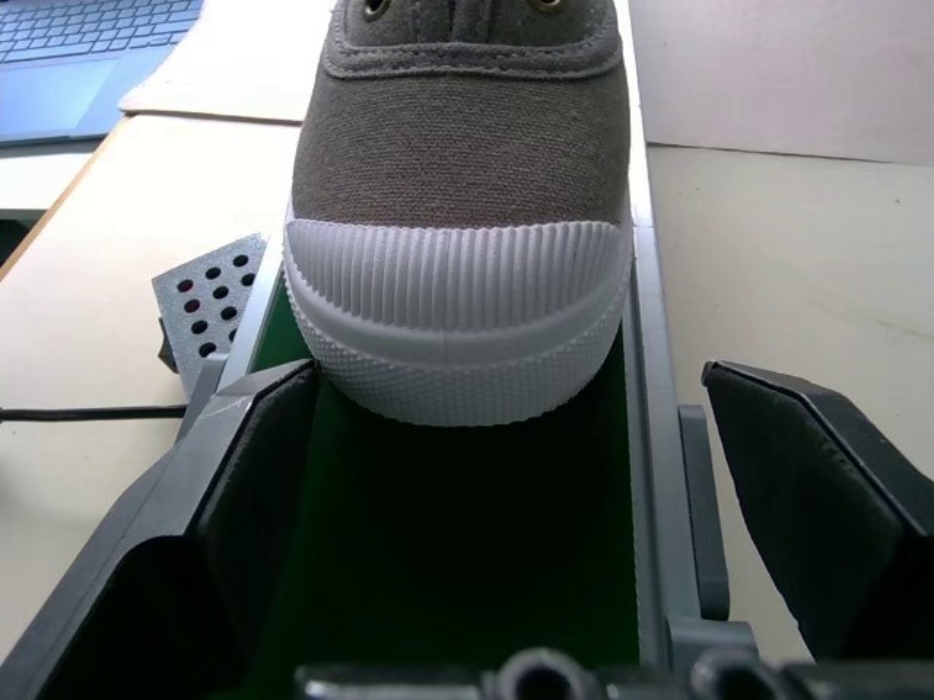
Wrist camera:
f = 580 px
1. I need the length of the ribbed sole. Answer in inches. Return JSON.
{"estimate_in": 2}
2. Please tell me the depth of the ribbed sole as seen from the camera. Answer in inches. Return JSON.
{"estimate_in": 3}
